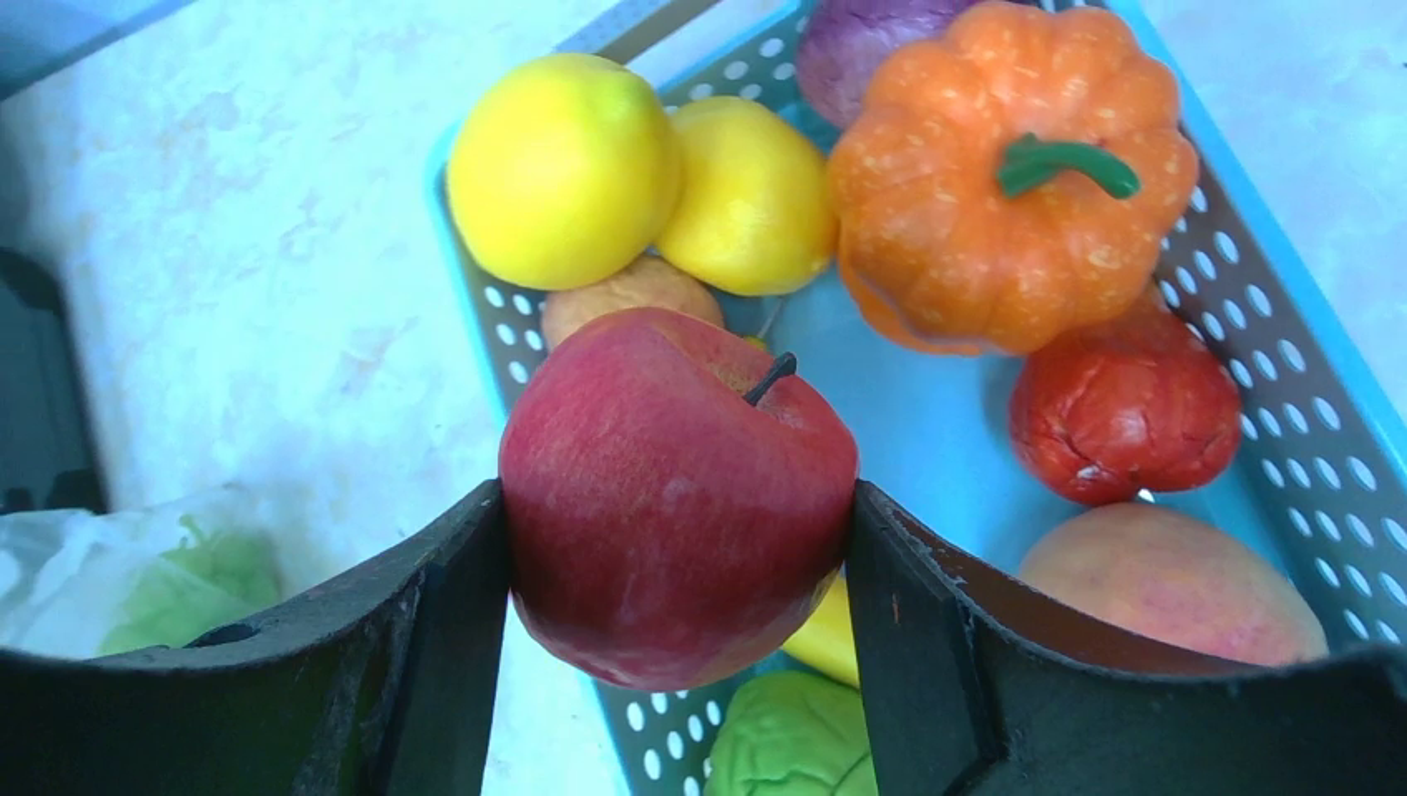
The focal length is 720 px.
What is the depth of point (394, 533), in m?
0.353
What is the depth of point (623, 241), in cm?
22.3
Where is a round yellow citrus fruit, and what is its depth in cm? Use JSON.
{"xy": [564, 156], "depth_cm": 20.0}
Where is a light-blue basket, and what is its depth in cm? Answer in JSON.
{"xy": [1306, 498], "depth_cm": 19.0}
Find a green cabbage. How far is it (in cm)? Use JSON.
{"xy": [208, 581], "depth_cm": 34.4}
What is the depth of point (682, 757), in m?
0.233
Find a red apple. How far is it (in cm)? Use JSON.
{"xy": [681, 488], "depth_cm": 11.4}
